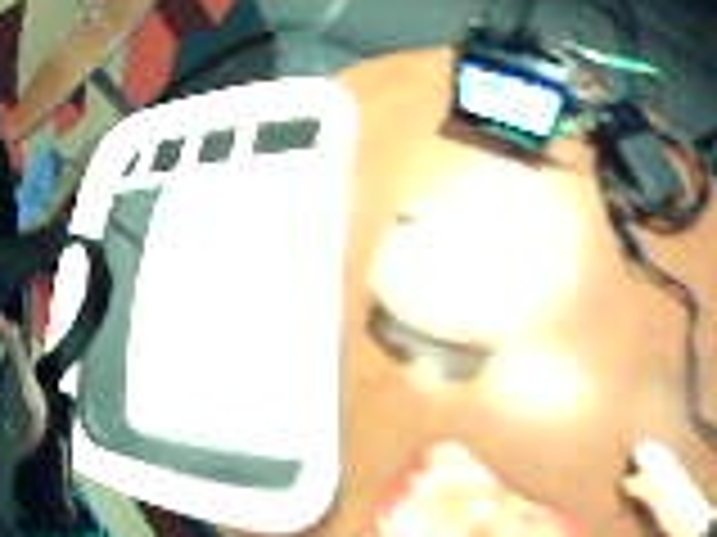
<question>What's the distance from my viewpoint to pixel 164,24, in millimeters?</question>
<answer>1350 mm.</answer>
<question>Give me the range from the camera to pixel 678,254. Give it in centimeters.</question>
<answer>30.3 cm.</answer>
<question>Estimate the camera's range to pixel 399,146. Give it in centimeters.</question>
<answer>40.8 cm.</answer>
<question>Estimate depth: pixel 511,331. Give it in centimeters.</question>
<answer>32.0 cm.</answer>
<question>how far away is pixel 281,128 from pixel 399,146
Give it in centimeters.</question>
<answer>16.9 cm.</answer>
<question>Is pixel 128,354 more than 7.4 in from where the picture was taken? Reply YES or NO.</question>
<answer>YES.</answer>
